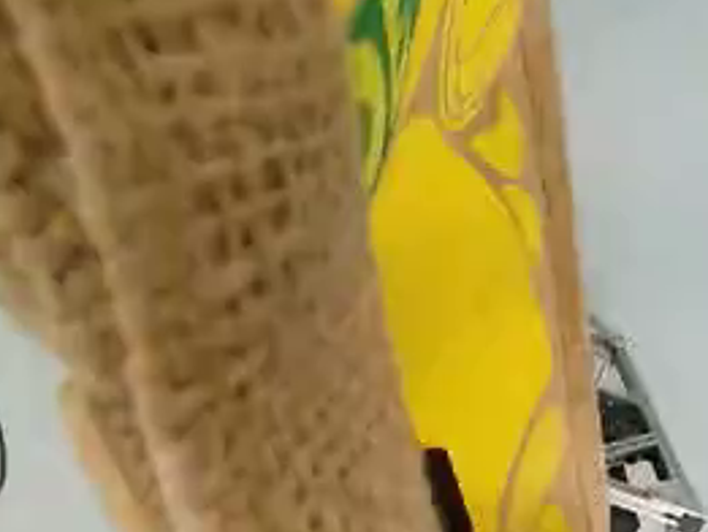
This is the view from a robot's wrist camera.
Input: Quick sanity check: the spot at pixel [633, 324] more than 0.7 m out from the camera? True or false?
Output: true
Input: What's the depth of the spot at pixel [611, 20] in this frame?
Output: 1.03 m.
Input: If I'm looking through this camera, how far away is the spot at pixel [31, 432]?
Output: Maybe 1.52 m.
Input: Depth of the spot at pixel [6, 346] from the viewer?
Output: Its depth is about 1.43 m.
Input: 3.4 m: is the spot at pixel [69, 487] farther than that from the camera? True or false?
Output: false
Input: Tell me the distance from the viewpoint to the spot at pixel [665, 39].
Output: Around 1.02 m.
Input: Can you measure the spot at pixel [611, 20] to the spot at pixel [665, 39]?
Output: Best guess: 0.09 m.
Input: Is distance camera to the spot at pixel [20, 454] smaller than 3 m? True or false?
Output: true
